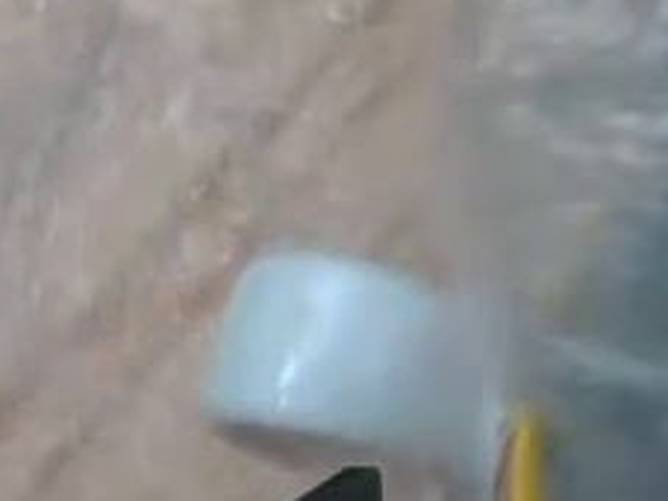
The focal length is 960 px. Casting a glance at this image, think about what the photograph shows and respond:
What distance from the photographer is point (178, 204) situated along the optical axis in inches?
7.47

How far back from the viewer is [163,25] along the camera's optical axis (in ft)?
0.663

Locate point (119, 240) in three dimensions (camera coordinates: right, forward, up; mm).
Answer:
(-39, 188, 2)

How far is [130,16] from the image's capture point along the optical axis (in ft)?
0.665

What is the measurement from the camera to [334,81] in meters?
0.198

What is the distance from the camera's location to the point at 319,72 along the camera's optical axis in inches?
7.83

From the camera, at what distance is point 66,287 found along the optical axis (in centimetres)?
18.5

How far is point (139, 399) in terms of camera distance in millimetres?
179

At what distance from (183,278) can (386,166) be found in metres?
0.045

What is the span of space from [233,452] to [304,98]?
7.1 cm

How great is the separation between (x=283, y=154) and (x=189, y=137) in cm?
1.8

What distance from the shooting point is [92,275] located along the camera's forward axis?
0.186m

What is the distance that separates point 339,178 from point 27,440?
0.244 feet

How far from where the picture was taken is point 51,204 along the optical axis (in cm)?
18.9

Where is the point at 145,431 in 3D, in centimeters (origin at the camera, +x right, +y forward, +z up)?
(-3.3, 17.7, -3.3)

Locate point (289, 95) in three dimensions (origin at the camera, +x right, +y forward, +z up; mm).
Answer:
(-8, 197, 30)
